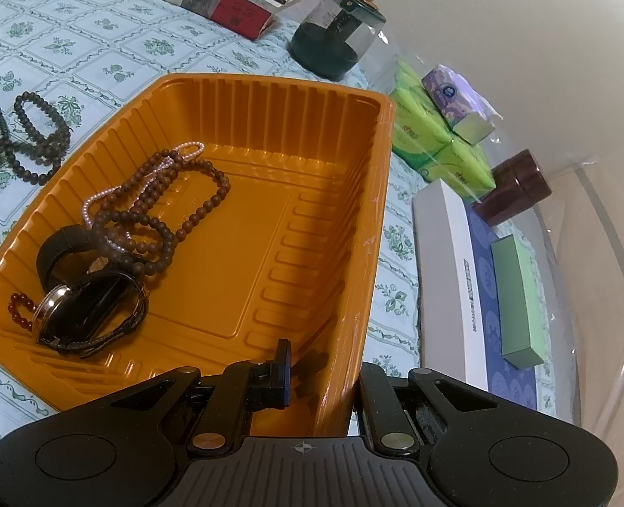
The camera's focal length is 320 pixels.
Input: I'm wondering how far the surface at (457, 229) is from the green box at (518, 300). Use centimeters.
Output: roughly 13.4 centimeters
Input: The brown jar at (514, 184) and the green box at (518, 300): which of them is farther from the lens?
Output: the brown jar
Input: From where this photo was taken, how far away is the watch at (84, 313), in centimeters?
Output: roughly 14.9 centimeters
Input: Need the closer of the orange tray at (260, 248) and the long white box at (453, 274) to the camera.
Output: the orange tray
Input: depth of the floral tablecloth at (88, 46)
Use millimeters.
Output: roughly 253 millimeters
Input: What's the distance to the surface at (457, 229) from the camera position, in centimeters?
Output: roughly 39.1 centimeters
